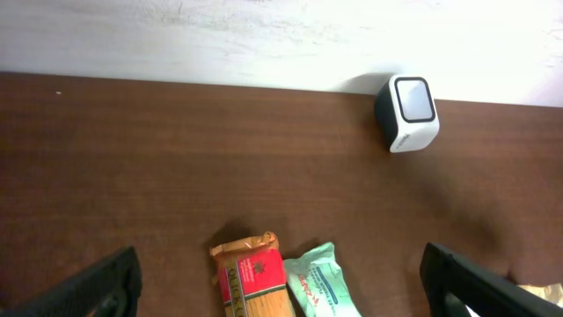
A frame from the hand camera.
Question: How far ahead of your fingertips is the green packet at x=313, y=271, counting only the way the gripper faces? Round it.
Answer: 19 cm

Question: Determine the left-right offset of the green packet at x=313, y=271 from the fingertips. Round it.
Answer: right: 4 cm

